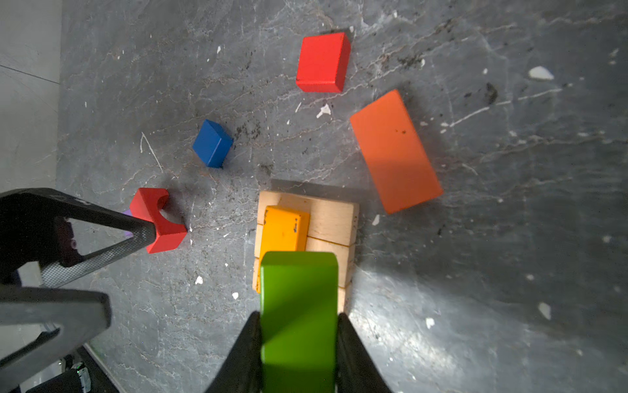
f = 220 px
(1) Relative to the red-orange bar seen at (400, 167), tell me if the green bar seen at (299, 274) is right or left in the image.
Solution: left
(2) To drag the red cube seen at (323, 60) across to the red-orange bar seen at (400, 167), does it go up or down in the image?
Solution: down
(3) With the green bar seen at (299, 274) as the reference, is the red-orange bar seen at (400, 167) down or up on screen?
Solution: up
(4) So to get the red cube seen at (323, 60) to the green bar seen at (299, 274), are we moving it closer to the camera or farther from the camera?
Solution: closer
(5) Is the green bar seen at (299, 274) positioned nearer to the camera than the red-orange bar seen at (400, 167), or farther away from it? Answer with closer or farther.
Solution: closer
